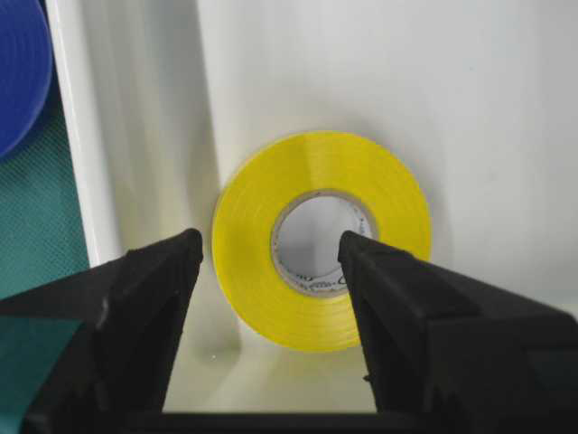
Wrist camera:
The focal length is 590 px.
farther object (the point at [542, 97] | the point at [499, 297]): The point at [542, 97].
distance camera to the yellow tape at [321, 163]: 8 in.
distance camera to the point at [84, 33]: 6 in.
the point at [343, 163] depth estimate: 8 in.
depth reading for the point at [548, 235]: 9 in.
